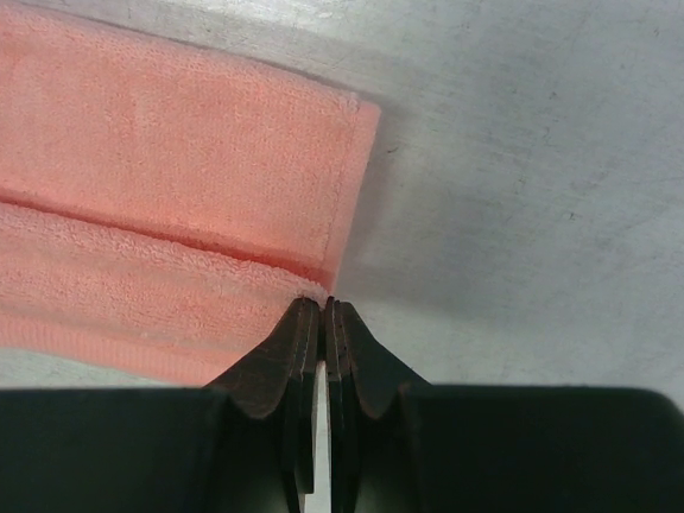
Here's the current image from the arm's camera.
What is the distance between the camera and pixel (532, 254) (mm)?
About 164 millimeters from the camera.
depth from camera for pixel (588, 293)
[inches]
It's roughly 6.6 inches from the lens.
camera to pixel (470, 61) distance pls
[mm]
Looks like 138 millimeters.
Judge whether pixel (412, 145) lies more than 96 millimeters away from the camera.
yes
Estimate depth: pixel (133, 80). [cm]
That's 14.0 centimeters.
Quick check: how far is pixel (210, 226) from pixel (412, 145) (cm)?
The distance is about 7.4 centimeters.
